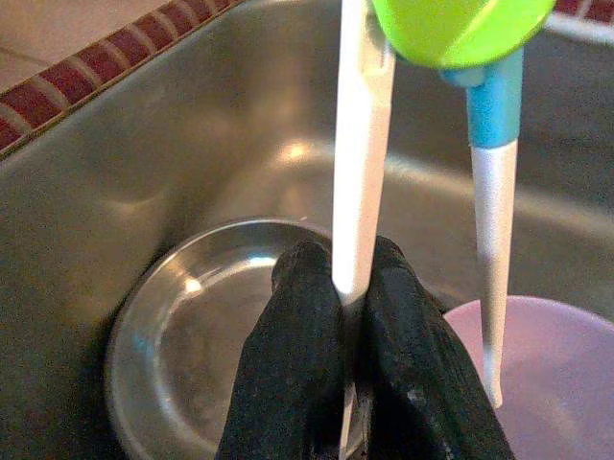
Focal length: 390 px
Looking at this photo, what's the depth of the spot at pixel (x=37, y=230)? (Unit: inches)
About 6.6 in.
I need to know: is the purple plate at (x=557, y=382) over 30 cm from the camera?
No.
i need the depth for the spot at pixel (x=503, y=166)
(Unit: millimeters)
About 74 mm.
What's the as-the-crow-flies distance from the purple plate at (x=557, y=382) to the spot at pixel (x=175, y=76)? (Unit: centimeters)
About 26.4 cm.
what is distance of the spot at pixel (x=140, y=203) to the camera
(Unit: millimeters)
About 228 mm.
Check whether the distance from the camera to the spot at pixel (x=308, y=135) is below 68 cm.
Yes.
